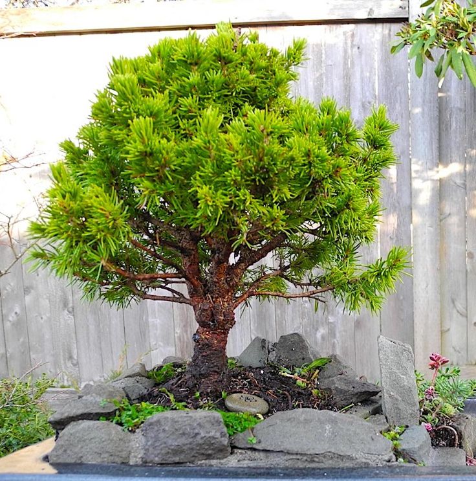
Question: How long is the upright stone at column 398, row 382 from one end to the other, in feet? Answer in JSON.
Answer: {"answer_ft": 0.6}

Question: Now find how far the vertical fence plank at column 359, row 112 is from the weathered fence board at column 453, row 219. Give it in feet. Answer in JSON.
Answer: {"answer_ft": 1.5}

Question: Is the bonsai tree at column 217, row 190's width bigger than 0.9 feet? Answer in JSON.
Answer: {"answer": true}

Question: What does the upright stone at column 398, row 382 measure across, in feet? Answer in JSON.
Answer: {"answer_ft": 0.2}

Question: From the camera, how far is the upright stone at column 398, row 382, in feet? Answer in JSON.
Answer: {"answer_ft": 5.5}

